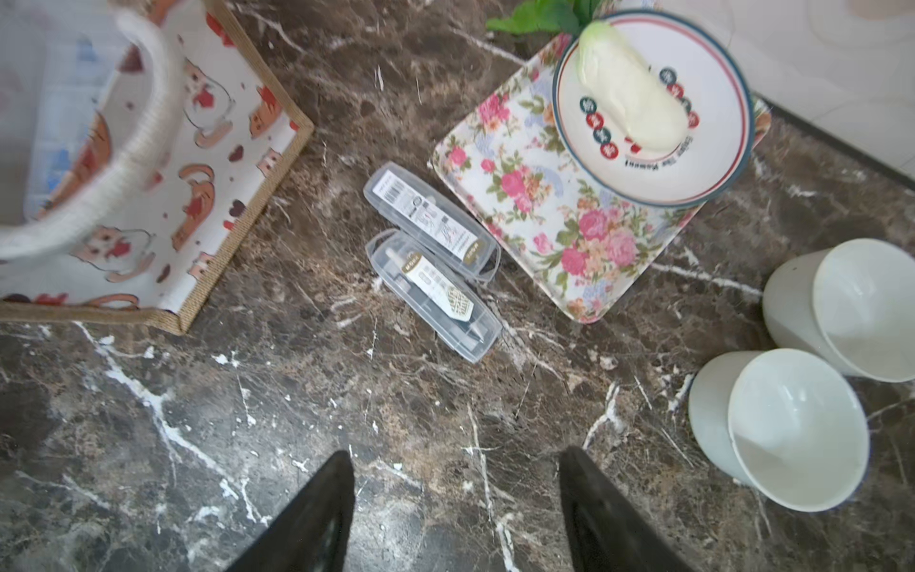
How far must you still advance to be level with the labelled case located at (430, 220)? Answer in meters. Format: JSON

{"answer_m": 0.220}

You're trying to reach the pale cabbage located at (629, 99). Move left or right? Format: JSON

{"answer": "right"}

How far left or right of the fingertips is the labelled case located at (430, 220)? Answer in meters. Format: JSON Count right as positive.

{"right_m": -0.025}

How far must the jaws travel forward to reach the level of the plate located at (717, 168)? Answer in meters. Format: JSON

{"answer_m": 0.259}

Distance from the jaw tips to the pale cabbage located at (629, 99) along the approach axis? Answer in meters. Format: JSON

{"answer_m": 0.264}

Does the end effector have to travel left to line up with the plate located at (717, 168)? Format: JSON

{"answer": false}

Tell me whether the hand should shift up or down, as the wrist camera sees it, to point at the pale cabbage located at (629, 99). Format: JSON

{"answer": "up"}

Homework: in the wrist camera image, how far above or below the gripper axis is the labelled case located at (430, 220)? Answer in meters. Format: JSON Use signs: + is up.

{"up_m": 0.006}

